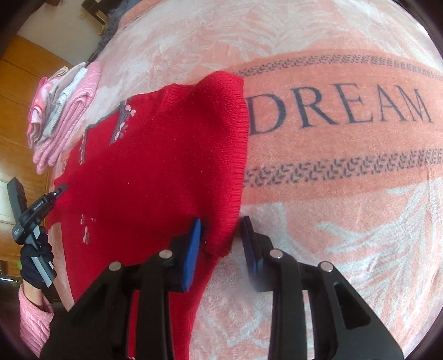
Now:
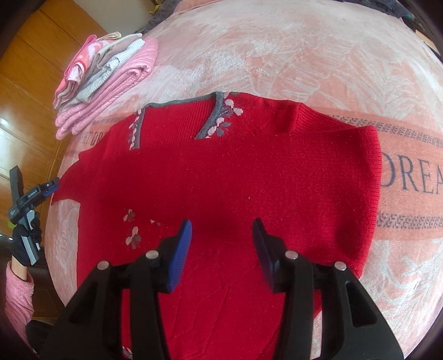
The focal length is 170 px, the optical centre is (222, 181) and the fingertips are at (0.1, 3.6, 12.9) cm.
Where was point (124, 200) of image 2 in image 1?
[79, 208]
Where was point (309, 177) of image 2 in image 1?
[164, 151]
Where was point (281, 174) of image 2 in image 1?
[146, 155]
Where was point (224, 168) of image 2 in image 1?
[118, 163]
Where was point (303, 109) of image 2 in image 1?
[173, 88]
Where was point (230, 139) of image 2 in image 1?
[124, 139]
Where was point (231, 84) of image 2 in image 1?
[135, 89]
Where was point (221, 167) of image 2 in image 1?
[116, 164]
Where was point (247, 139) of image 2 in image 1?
[130, 135]
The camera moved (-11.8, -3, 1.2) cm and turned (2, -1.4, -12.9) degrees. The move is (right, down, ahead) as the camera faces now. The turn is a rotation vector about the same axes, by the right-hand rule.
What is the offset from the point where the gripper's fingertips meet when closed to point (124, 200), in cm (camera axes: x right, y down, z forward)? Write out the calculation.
Match in image 1: (79, 208)
Lens distortion: too large to triangulate
Estimated depth ≈ 22.3 cm
Right of the camera ≈ -14.7 cm
Down from the camera ≈ 2.7 cm
Offset = (right, down, depth) - fingertips = (-14.7, 2.7, 22.3) - (0.1, 3.6, 12.9) = (-14.8, -0.9, 9.4) cm
Between the fingers? no
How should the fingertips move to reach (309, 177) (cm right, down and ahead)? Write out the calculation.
Match in image 1: (164, 151)
Lens distortion: too large to triangulate
Estimated depth ≈ 13.5 cm
Right of the camera ≈ 7.6 cm
Down from the camera ≈ -0.3 cm
Offset = (right, down, depth) - fingertips = (7.6, -0.3, 13.5) - (0.1, 3.6, 12.9) = (7.5, -3.9, 0.6) cm
Between the fingers? no
